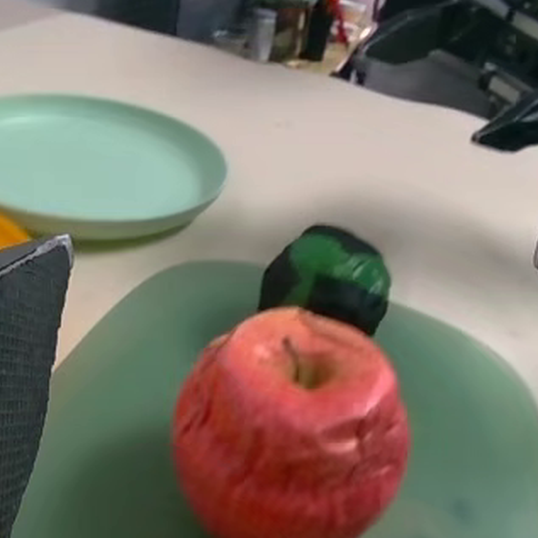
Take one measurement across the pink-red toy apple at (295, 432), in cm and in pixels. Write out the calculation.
True size ≈ 7.4 cm
Edge pixels: (185, 493), (396, 377)
Size in pixels = √((396 − 185)² + (493 − 377)²) = 241 px
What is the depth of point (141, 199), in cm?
42.4
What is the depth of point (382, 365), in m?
0.214
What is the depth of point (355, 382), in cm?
20.5
